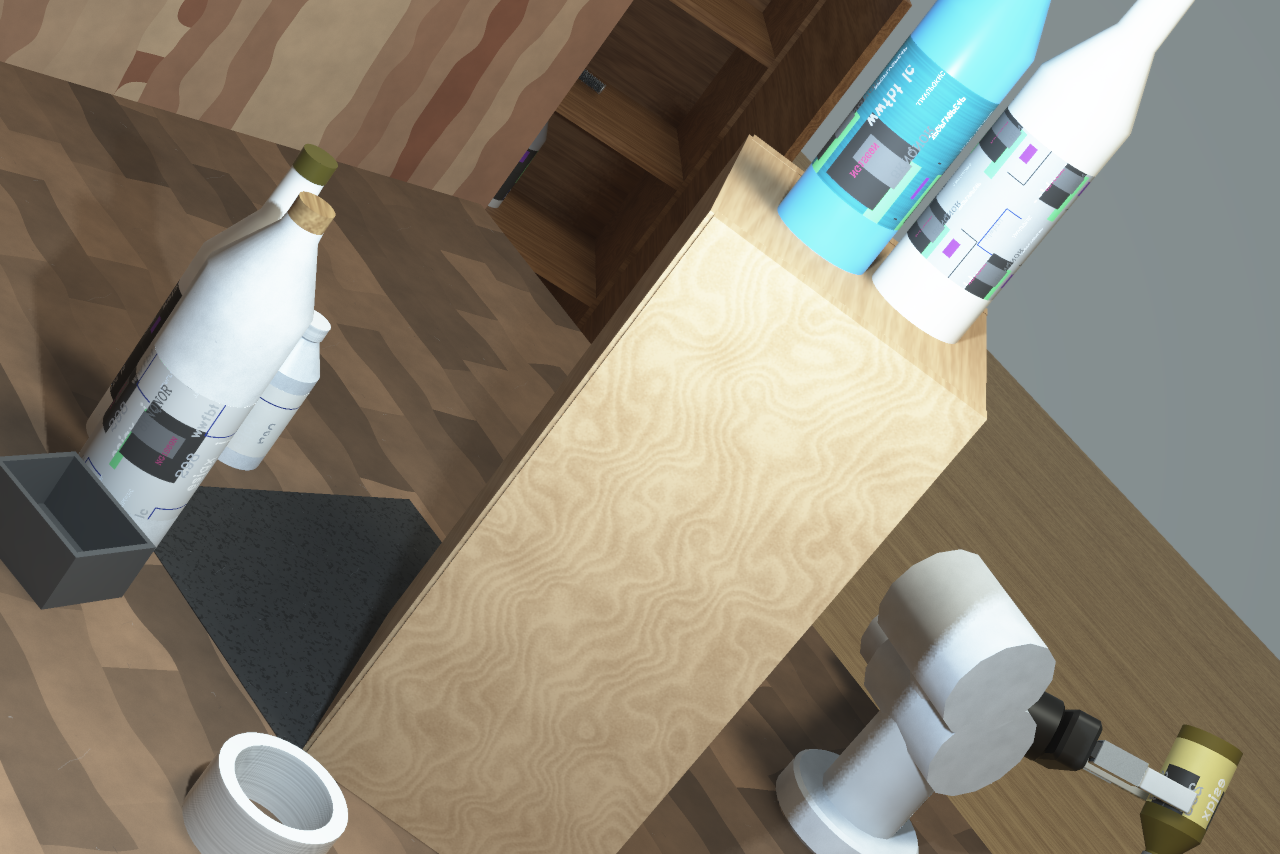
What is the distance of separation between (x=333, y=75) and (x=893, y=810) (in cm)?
106.8

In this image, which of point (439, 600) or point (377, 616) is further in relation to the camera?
point (377, 616)

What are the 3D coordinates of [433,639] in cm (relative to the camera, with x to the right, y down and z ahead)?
(-14.5, 15.0, 152.4)

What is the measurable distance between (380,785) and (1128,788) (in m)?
0.99

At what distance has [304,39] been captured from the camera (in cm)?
238.8

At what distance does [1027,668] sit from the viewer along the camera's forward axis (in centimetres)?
183.4

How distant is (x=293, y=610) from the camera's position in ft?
5.64

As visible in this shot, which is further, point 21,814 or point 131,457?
point 131,457

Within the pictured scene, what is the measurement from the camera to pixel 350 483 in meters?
1.94

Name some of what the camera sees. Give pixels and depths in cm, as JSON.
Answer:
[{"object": "bin", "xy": [77, 521], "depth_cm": 160.4}]

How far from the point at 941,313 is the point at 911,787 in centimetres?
59.4

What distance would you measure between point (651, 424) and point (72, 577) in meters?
0.43

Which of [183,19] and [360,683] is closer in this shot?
[360,683]

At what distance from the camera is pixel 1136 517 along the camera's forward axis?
6.21 metres

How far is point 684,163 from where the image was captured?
3350 mm

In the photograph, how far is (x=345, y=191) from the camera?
8.155ft

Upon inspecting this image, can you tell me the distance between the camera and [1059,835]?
4.12 meters

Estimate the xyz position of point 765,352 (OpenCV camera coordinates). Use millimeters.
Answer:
(82, -49, 1416)
